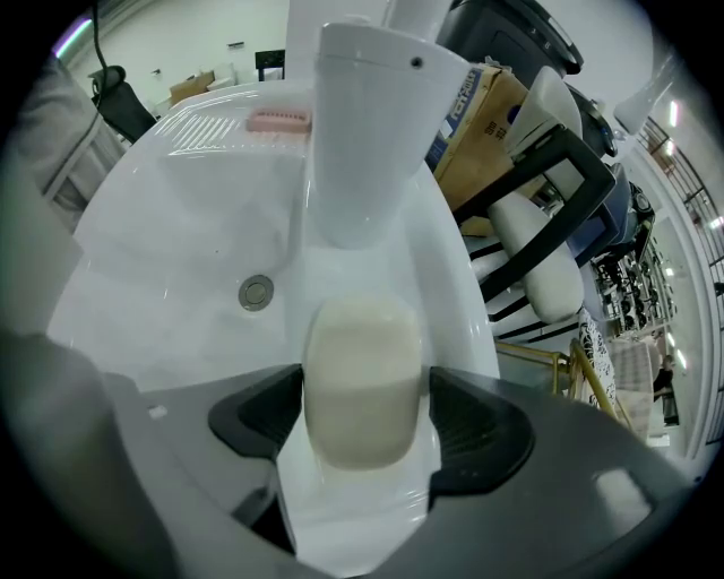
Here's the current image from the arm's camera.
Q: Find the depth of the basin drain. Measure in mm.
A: The camera is 238 millimetres from the basin drain.
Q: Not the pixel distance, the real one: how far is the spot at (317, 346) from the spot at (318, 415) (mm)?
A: It's about 33 millimetres.
